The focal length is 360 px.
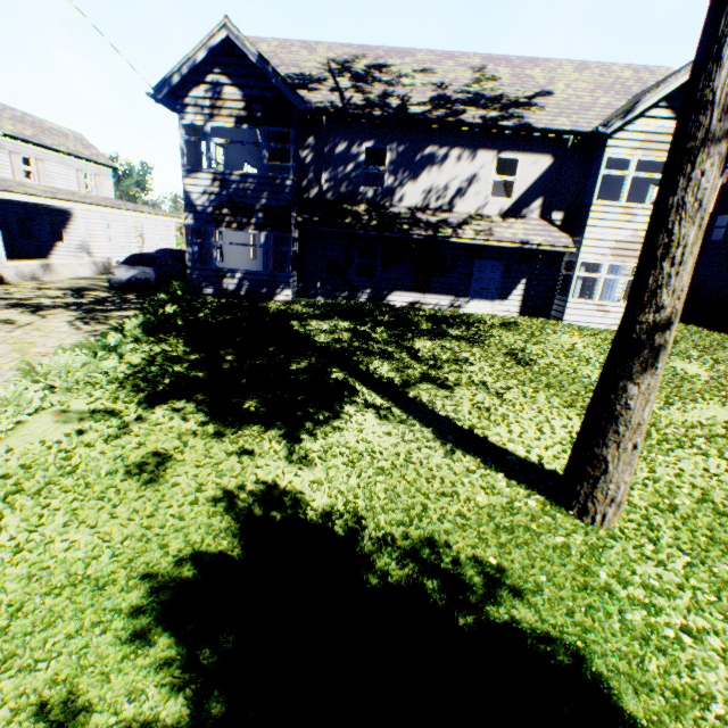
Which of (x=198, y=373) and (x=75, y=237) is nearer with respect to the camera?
(x=198, y=373)

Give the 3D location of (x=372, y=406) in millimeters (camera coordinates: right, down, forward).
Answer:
(171, 853, 7281)

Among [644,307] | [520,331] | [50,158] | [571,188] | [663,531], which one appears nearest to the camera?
[644,307]

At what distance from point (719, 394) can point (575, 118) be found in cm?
1099

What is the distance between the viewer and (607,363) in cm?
476

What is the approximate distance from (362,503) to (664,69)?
77.9ft

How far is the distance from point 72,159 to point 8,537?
32.6 metres

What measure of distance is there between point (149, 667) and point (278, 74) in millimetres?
14951

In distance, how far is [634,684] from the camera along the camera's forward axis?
10.9ft

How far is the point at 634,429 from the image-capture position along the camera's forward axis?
468cm

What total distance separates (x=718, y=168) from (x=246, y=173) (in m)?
13.4

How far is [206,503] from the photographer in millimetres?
4902

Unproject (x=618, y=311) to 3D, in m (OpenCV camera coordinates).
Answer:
(9.89, -2.06, 14.16)

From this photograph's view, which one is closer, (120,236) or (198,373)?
(198,373)

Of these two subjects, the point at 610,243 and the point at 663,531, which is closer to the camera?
the point at 663,531

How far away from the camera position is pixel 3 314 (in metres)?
11.1

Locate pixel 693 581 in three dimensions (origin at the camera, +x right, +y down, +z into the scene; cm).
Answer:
(393, 260, 434)

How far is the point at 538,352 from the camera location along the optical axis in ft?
37.0

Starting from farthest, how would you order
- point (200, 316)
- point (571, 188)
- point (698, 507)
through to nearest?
point (571, 188), point (200, 316), point (698, 507)

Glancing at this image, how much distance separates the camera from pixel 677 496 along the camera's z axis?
5.73 metres

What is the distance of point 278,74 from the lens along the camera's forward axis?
1190 cm

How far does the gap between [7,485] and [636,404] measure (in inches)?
328

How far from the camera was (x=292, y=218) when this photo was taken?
14.0m
